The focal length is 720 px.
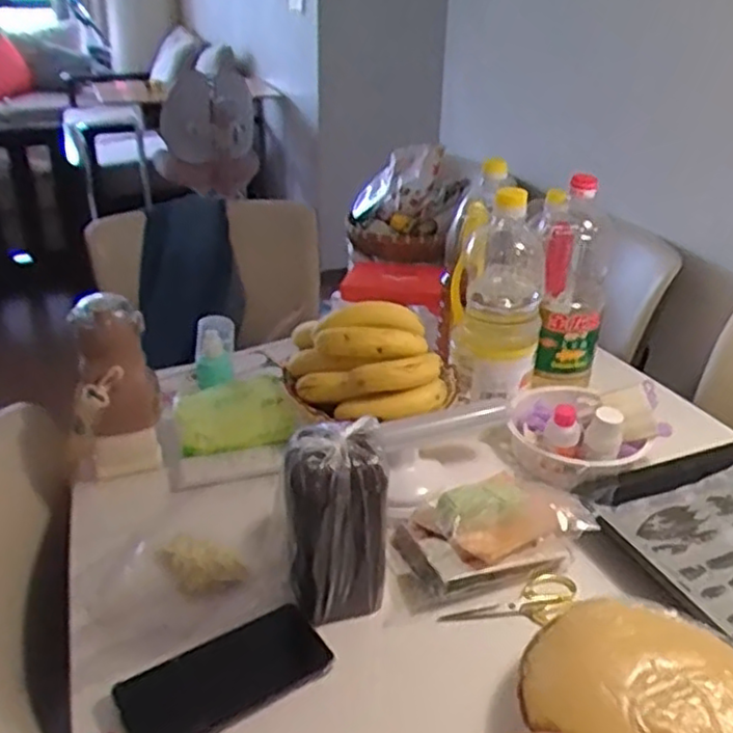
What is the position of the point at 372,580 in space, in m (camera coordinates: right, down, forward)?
(0.005, 0.185, 0.625)

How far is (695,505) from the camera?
2.495ft

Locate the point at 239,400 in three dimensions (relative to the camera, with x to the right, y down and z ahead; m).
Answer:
(-0.147, 0.039, 0.838)

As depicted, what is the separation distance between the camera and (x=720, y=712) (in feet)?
1.627

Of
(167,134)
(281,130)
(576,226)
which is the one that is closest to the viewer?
(576,226)

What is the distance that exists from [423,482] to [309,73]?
1.960m

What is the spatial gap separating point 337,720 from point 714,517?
0.433 metres

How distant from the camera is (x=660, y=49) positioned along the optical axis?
1.687m

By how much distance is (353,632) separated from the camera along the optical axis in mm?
628

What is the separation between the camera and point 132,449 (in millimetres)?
801

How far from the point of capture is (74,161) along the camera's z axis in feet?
5.996

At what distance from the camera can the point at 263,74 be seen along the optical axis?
225.4cm

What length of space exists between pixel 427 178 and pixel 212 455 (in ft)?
3.311

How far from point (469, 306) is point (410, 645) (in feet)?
1.302

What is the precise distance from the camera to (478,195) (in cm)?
91.3

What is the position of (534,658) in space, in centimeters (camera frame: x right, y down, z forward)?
(12.7, 22.2, 55.1)

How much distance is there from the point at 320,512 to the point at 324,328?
29.6cm

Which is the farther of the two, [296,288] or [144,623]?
[296,288]

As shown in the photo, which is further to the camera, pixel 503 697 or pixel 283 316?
pixel 283 316

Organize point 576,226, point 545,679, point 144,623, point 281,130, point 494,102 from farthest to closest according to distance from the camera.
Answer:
point 281,130 → point 494,102 → point 576,226 → point 144,623 → point 545,679

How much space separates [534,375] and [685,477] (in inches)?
8.58

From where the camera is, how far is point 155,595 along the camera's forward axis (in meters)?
0.667

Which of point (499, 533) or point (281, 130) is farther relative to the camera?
point (281, 130)
